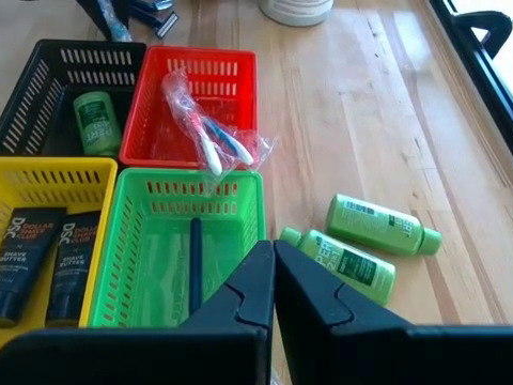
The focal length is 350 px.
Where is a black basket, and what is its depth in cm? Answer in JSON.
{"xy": [74, 67], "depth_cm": 37.8}
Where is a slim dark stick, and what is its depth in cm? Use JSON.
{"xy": [196, 224], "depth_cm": 30.8}
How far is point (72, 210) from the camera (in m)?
0.311
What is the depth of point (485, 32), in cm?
49.2
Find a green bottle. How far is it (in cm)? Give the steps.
Location: (359, 268)
Edges: (281, 232), (392, 287)
Apparent size = sqrt((392 - 281)^2 + (287 - 232)^2) = 124 px
Actual size ≈ 9.8 cm
Depth = focal length * actual size / apparent size = 350 * 9.8 / 124 = 27.7 cm
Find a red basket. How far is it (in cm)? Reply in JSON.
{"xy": [157, 145], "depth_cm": 36.2}
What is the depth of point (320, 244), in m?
0.288
